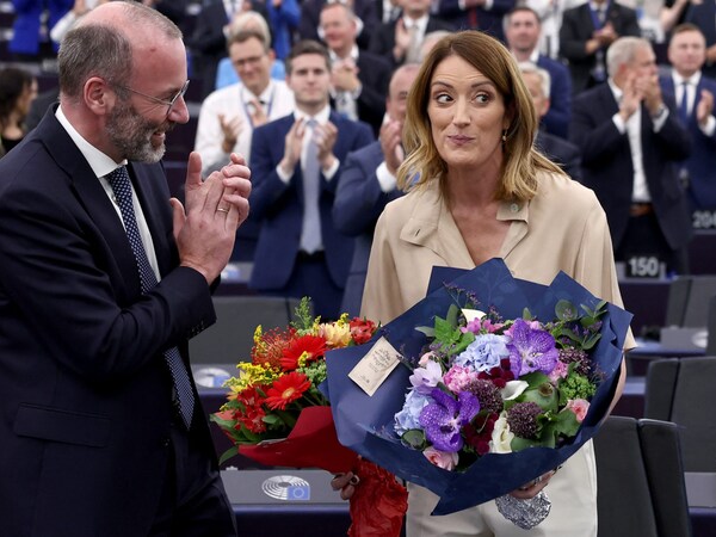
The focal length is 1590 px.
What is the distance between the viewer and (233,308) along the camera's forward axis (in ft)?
20.6

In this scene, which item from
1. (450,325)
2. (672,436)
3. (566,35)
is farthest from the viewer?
(566,35)

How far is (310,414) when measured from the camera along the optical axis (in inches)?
118

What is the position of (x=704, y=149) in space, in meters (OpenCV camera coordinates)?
(2.34, -0.80, 10.71)

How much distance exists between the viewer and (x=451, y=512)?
9.41 ft

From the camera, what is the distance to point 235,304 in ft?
20.5

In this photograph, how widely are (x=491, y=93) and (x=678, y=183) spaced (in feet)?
21.4

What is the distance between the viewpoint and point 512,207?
3.31 metres

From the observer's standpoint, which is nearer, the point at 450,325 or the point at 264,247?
the point at 450,325

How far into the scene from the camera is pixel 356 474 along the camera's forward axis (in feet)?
10.7

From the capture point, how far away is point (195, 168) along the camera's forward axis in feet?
10.6

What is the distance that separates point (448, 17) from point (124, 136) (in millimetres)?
10340

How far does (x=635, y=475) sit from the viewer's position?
3.94m

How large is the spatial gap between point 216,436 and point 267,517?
1.14 m

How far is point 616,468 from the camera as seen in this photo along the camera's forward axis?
3.95 meters

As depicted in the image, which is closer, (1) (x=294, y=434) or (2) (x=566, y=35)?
(1) (x=294, y=434)

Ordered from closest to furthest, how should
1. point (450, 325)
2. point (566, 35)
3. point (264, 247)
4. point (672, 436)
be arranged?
point (450, 325) < point (672, 436) < point (264, 247) < point (566, 35)

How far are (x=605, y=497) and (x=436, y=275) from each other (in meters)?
1.17

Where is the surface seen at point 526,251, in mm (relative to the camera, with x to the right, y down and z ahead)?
(346, -35, 3251)

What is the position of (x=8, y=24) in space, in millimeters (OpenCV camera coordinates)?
(-3693, -2582, 16821)

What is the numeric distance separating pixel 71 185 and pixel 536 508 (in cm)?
110

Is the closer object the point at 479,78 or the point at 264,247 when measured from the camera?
the point at 479,78

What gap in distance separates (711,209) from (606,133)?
5.81 feet
